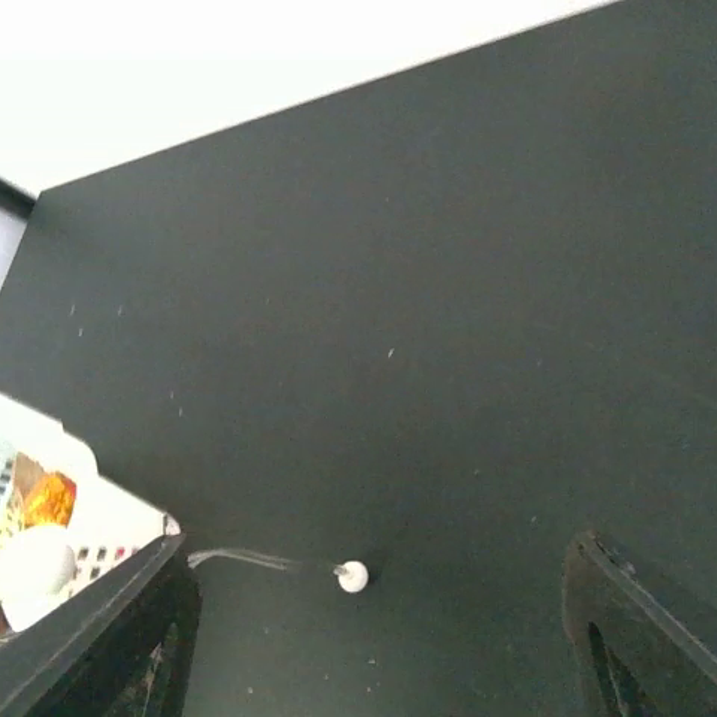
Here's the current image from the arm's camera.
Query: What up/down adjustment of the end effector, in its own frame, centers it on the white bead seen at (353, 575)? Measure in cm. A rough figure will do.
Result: 17 cm down
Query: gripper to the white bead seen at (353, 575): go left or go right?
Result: Left
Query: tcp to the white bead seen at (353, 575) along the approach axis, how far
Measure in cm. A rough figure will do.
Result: 16 cm
